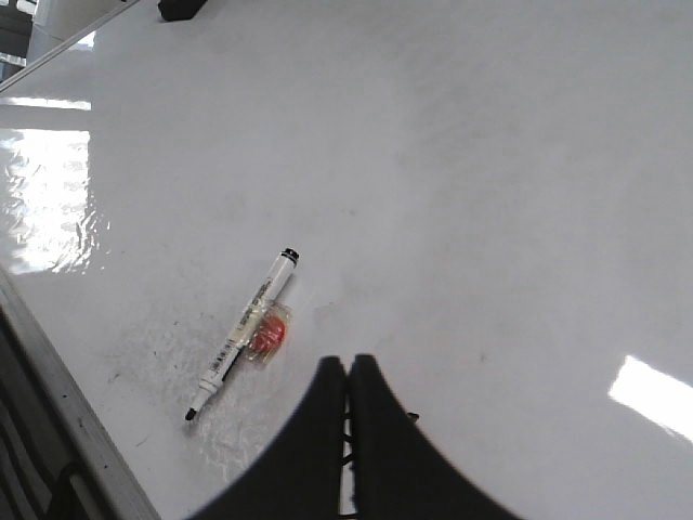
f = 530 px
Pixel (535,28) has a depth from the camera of 520 mm.
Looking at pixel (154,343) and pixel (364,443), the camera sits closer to pixel (364,443).
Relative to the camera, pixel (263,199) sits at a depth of 485 mm.
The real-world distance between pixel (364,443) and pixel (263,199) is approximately 416 mm.
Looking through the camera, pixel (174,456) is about 357 mm away.
